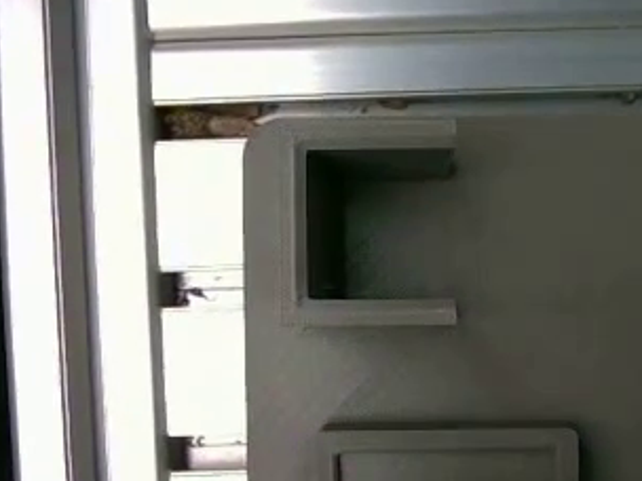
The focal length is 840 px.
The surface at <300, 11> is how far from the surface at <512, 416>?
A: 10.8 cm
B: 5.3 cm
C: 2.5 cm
A
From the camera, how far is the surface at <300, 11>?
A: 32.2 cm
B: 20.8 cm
B
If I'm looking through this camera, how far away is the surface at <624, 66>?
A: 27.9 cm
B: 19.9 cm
B
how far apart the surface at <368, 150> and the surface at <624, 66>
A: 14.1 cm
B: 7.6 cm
B
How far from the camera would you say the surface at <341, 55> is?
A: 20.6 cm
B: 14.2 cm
A
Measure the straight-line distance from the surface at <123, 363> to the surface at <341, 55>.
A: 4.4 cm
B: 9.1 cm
B
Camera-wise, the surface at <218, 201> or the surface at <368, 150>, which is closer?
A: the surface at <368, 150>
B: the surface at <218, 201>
A
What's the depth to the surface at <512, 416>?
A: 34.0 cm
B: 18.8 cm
B
